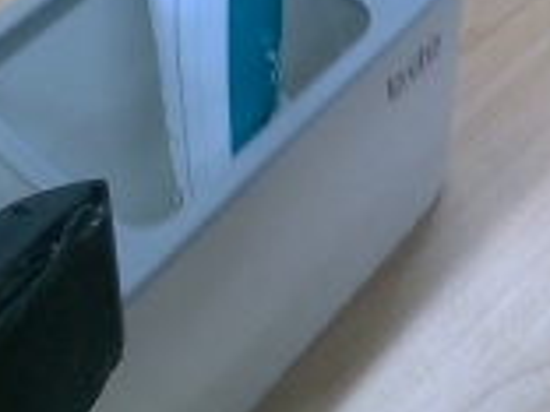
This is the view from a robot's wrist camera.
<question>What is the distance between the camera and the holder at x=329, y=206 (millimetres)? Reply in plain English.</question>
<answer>Along the camera's viewing axis, the holder at x=329, y=206 is 194 millimetres out.</answer>
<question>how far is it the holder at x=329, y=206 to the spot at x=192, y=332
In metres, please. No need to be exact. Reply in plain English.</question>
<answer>A straight line from the holder at x=329, y=206 to the spot at x=192, y=332 would be 0.05 metres long.</answer>
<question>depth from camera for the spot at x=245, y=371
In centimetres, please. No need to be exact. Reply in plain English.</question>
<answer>Along the camera's viewing axis, the spot at x=245, y=371 is 22 centimetres out.</answer>
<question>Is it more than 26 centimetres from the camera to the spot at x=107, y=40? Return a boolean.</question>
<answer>False</answer>
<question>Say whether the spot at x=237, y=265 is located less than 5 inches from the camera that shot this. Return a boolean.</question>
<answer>False</answer>
